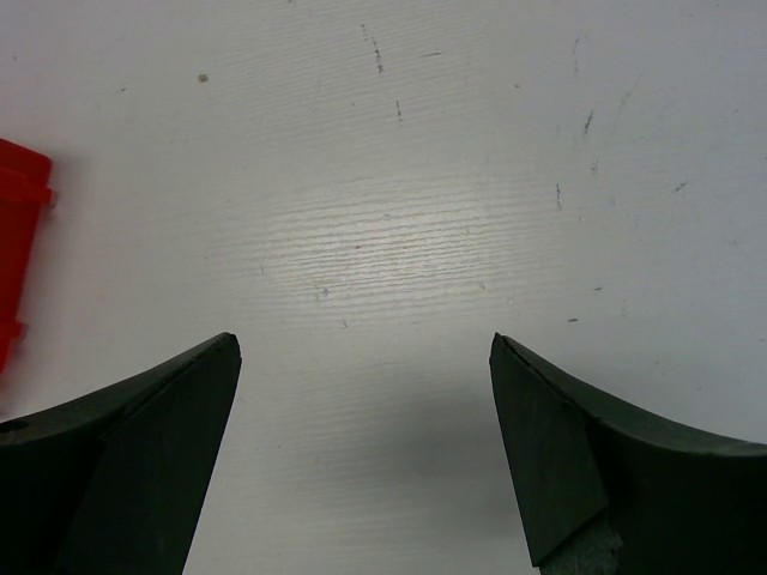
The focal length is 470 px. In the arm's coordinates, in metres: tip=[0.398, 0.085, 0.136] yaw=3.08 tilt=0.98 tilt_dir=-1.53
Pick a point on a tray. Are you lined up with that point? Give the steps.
Tray: at (18, 258)
Where the gripper would land if lowered vertically: (406, 342)
Offset right in the image ≈ -0.249 m
Offset up in the image ≈ 0.051 m
Image right, in the arm's axes = (cos(yaw), sin(yaw)) = (cos(3.08), sin(3.08)) = (-0.998, 0.062)
Image up, in the arm's axes = (-sin(yaw), cos(yaw)) = (-0.062, -0.998)
Move = offset right × image right + offset up × image up = -0.249 × (-0.998, 0.062) + 0.051 × (-0.062, -0.998) = (0.245, -0.066) m
Goal = tip + move = (0.398, 0.085) + (0.245, -0.066) = (0.643, 0.019) m
Length of the move = √(0.245² + (-0.066)²) = 0.254 m
Lined up (within 0.02 m)? 0.254 ≥ 0.02, so no
